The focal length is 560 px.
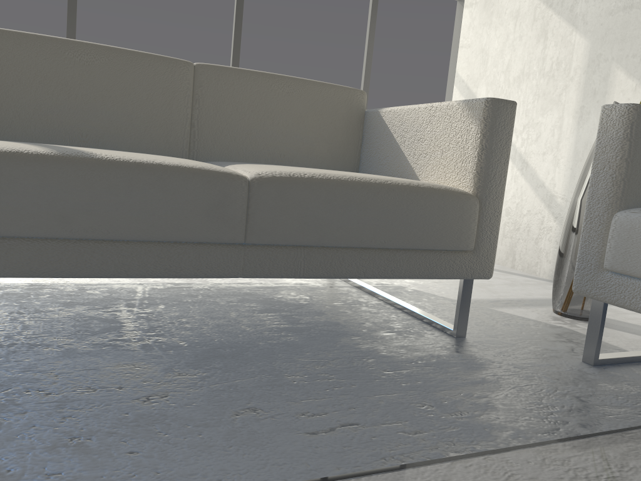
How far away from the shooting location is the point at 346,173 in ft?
4.03

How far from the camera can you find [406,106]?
1.62 meters

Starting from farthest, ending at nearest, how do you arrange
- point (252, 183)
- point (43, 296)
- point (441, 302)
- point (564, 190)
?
1. point (564, 190)
2. point (441, 302)
3. point (43, 296)
4. point (252, 183)

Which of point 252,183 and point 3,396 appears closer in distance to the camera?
point 3,396

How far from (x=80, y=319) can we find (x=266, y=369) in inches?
18.9

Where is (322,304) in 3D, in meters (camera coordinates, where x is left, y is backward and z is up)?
(-0.01, -1.60, -0.18)

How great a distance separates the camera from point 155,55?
1540 mm

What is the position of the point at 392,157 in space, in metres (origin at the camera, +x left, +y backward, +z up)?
(-0.22, -1.67, 0.25)

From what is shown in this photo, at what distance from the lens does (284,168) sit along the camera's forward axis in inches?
48.1

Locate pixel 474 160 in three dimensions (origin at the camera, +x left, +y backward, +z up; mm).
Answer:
(-370, -1338, 194)

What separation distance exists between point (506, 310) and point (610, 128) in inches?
27.2

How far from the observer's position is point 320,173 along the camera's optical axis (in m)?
1.17

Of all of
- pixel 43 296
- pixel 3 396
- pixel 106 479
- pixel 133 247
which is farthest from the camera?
pixel 43 296

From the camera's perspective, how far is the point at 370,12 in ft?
12.8

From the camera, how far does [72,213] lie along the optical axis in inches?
37.4

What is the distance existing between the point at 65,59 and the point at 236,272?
31.4 inches

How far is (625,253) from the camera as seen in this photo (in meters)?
1.17

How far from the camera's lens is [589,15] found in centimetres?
227

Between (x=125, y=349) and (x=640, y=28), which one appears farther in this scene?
(x=640, y=28)

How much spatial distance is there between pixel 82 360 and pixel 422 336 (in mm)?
776

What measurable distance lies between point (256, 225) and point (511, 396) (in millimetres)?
584

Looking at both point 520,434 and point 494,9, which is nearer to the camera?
point 520,434

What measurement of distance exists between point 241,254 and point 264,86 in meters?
0.75
